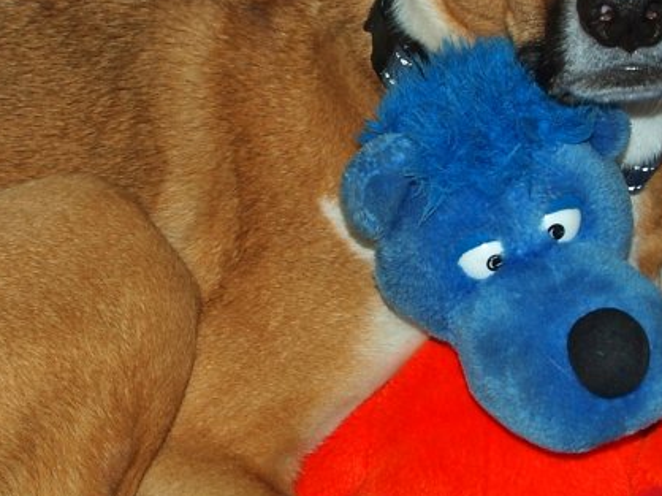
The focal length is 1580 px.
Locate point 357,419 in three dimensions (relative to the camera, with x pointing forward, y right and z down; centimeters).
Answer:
(264, 4, 28)

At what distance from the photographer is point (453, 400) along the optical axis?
8.16 ft

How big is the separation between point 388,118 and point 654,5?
0.46 metres

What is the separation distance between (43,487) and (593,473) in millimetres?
812

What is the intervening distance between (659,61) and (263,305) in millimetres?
755

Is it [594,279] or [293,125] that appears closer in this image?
[594,279]

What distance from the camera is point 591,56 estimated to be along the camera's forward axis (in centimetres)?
248

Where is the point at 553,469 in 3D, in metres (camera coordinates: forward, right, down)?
(2.39, 0.33, 0.33)

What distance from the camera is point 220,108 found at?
2877 mm

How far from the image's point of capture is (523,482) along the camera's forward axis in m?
2.39

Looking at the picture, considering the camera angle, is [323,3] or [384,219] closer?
[384,219]

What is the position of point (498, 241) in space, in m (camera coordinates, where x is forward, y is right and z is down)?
(2.23, 0.23, -0.01)

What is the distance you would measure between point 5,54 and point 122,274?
65cm

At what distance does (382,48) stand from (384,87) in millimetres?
71

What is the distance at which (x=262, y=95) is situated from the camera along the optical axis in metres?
2.86

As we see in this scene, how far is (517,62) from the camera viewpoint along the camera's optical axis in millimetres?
2400

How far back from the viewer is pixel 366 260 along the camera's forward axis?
2.68 m

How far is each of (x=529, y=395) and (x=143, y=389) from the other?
0.61 meters

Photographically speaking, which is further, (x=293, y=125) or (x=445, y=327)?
(x=293, y=125)

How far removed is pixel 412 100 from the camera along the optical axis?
90.1 inches

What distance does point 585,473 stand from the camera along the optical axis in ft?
7.87
